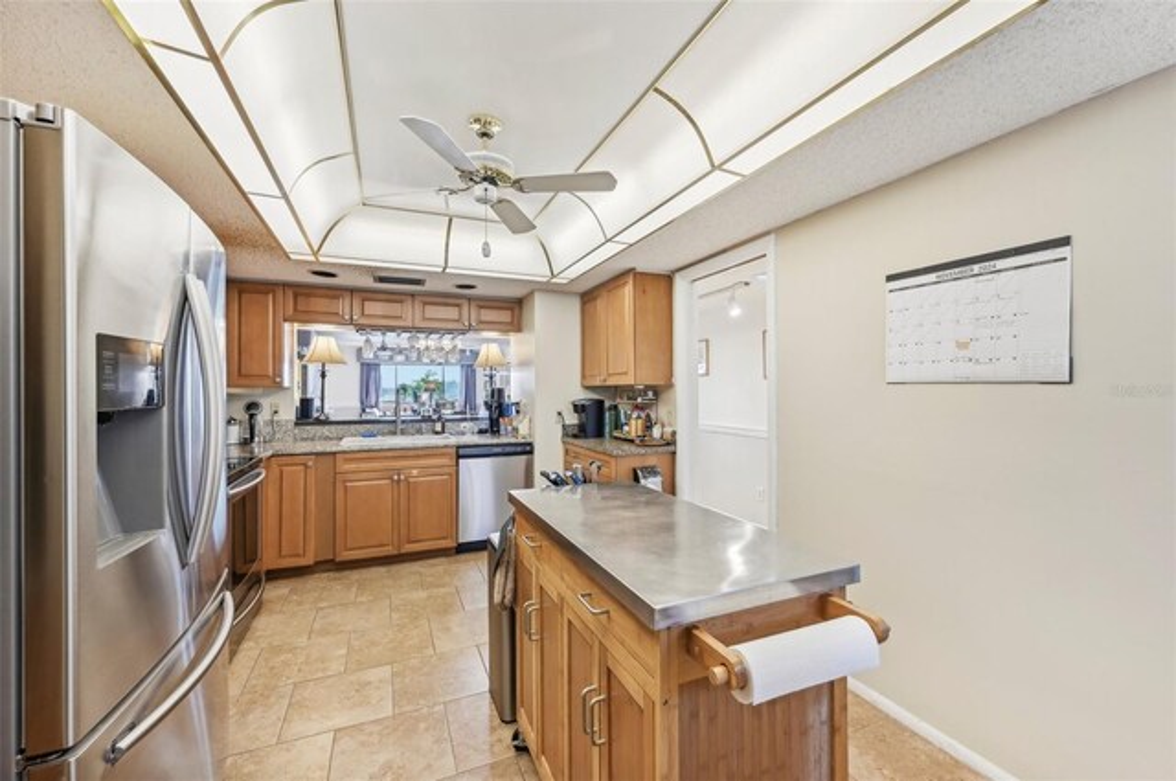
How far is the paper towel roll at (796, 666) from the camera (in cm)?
91.0
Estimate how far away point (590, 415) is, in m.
4.238
